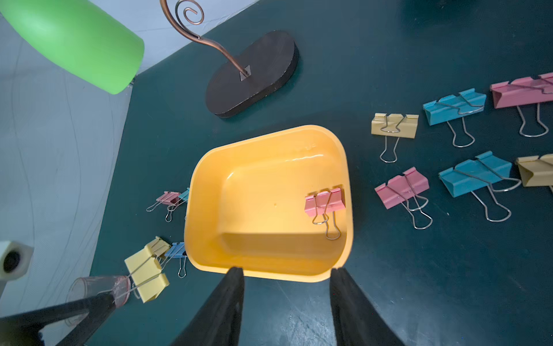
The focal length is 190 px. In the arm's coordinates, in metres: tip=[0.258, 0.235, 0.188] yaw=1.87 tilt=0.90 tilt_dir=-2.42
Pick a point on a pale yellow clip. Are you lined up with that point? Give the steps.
Pale yellow clip: at (407, 124)
Where the gripper would land if it went straight down: (346, 257)
Offset right in the picture ≈ 0.092 m
Offset up in the picture ≈ 0.146 m
Picture right, in the arm's axes = (cos(yaw), sin(yaw)) = (cos(1.87), sin(1.87)) = (-0.295, 0.956)
Picture up, in the arm's axes = (-sin(yaw), cos(yaw)) = (-0.956, -0.295)
Move = offset right × picture right + offset up × picture up = 0.092 × (-0.295, 0.956) + 0.146 × (-0.956, -0.295) = (-0.167, 0.045) m
Goal = tip + move = (0.258, 0.235) + (-0.167, 0.045) = (0.091, 0.280) m
Length of the move = √((-0.167)² + 0.045²) = 0.173 m
Lined up (within 0.02 m)? 0.173 ≥ 0.02, so no
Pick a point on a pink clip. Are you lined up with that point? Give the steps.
Pink clip: at (504, 100)
Where the gripper would land if it went straight down: (346, 257)
Offset right in the picture ≈ 0.185 m
Offset up in the picture ≈ 0.154 m
Picture right, in the arm's axes = (cos(yaw), sin(yaw)) = (cos(1.87), sin(1.87)) = (-0.295, 0.956)
Picture up, in the arm's axes = (-sin(yaw), cos(yaw)) = (-0.956, -0.295)
Move = offset right × picture right + offset up × picture up = 0.185 × (-0.295, 0.956) + 0.154 × (-0.956, -0.295) = (-0.202, 0.131) m
Goal = tip + move = (0.258, 0.235) + (-0.202, 0.131) = (0.056, 0.366) m
Length of the move = √((-0.202)² + 0.131²) = 0.241 m
Lined up (within 0.02 m)? 0.241 ≥ 0.02, so no
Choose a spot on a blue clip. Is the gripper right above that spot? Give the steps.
Blue clip: at (452, 107)
Where the gripper would land if it went straight down: (346, 257)
Offset right in the picture ≈ 0.136 m
Offset up in the picture ≈ 0.153 m
Picture right, in the arm's axes = (cos(yaw), sin(yaw)) = (cos(1.87), sin(1.87)) = (-0.295, 0.956)
Picture up, in the arm's axes = (-sin(yaw), cos(yaw)) = (-0.956, -0.295)
Move = offset right × picture right + offset up × picture up = 0.136 × (-0.295, 0.956) + 0.153 × (-0.956, -0.295) = (-0.186, 0.085) m
Goal = tip + move = (0.258, 0.235) + (-0.186, 0.085) = (0.072, 0.320) m
Length of the move = √((-0.186)² + 0.085²) = 0.205 m
Lined up (within 0.02 m)? 0.205 ≥ 0.02, so no
